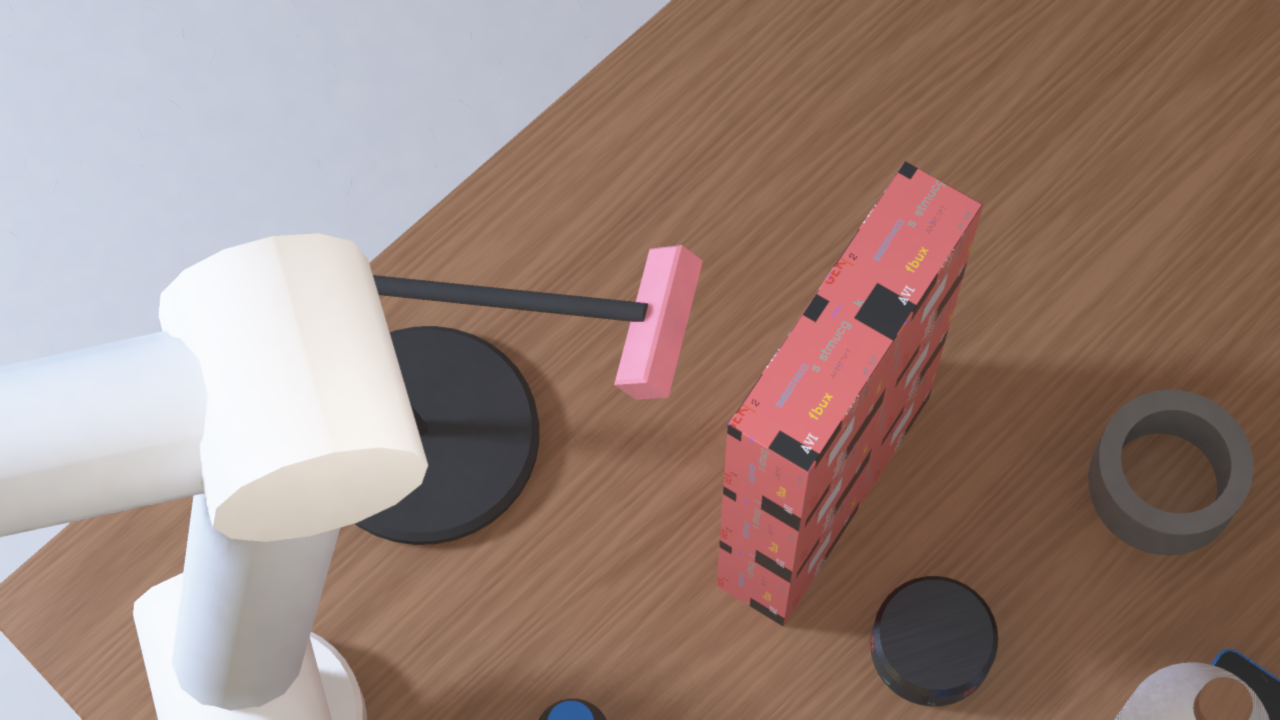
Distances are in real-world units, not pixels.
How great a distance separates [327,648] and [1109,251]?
2.093 ft

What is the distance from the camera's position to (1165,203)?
1830 millimetres

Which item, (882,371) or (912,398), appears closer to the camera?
(882,371)

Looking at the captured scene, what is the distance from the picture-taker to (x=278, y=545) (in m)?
1.25

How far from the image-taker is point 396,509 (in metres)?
1.73

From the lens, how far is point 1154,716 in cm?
142.4

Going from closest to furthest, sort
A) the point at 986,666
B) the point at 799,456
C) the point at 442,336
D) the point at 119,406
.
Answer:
the point at 119,406 < the point at 799,456 < the point at 986,666 < the point at 442,336

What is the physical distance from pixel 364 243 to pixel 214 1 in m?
0.36

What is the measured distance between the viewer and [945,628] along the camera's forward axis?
167.5 cm

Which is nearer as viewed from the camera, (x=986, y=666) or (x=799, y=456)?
(x=799, y=456)

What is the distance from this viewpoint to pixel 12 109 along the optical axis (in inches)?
112.01

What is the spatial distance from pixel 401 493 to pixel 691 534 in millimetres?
582

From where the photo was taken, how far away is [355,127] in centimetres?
283.2

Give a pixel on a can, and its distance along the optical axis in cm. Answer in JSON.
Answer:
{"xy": [934, 641], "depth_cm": 167.2}

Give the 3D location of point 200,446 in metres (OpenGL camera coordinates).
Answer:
(-0.202, -0.040, -1.134)

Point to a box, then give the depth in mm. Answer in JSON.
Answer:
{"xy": [841, 392], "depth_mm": 1428}

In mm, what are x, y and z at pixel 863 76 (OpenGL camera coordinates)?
(170, 215, -1872)

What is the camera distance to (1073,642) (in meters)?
1.71

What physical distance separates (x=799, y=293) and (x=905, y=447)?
0.460ft
